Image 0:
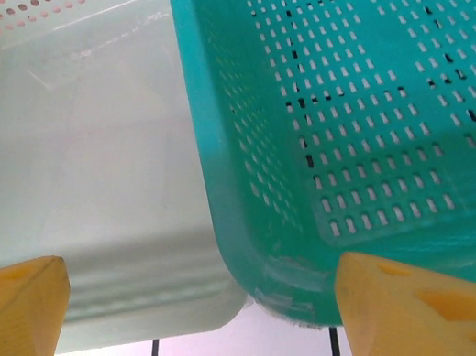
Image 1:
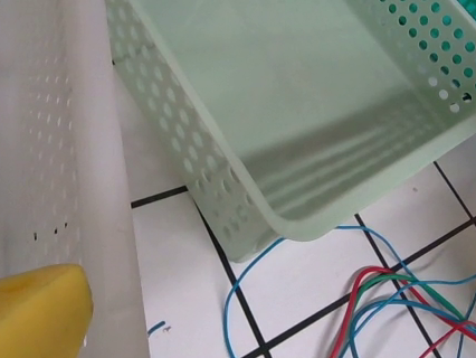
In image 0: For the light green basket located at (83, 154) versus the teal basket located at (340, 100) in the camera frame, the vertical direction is down.
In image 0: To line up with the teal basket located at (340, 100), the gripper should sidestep right.
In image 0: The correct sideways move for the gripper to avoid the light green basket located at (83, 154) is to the right.
